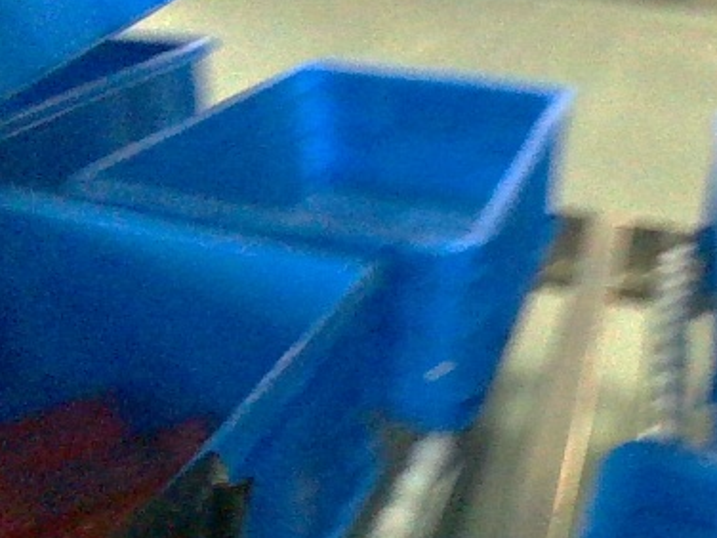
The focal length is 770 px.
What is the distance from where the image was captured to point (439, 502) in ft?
1.802

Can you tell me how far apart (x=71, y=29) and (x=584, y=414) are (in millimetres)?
616

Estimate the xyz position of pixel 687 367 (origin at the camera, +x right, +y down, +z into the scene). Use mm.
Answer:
(308, 92, 685)

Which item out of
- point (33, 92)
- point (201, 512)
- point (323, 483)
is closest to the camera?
point (201, 512)

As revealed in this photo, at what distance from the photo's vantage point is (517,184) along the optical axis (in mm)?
604

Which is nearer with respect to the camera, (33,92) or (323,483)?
(323,483)

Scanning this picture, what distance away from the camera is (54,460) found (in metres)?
0.537

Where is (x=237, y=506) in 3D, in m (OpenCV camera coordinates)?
(-0.015, 0.029, 0.097)

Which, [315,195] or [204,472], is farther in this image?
[315,195]

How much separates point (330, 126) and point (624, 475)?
2.320ft

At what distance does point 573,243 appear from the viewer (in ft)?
2.909

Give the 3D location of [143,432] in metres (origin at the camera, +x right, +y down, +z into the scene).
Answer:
(-0.165, 0.128, 0.624)

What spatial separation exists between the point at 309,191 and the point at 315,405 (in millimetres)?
562

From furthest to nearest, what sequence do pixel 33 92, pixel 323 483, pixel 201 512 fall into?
pixel 33 92 > pixel 323 483 > pixel 201 512

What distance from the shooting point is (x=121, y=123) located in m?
0.855

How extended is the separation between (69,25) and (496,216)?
499 mm

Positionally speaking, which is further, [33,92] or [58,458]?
[33,92]

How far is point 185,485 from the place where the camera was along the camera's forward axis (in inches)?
3.72

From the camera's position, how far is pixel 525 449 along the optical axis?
647 mm

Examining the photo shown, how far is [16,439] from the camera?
55.5cm

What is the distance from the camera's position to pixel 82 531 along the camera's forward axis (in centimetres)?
48.6

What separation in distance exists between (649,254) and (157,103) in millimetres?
586

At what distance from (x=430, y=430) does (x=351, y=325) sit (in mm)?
168
